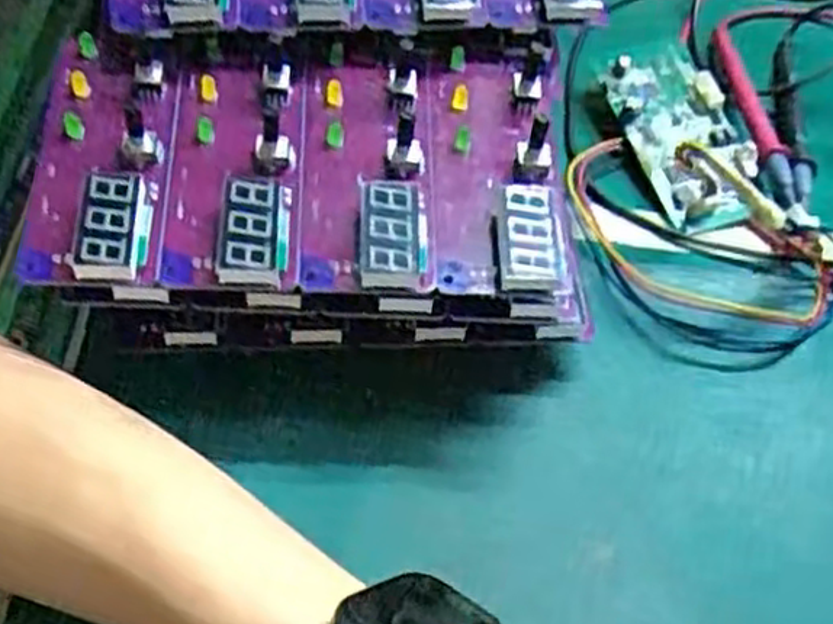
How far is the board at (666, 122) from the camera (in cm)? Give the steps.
Opposite edges: (643, 56), (730, 226)
True size ≈ 9.0 cm
Size in pixels = √((730 - 643)² + (226 - 56)²) = 191 px
Focal length ≈ 980 px
Depth = focal length · true size / size in pixels = 980 · 9.0 / 191 = 46.2 cm
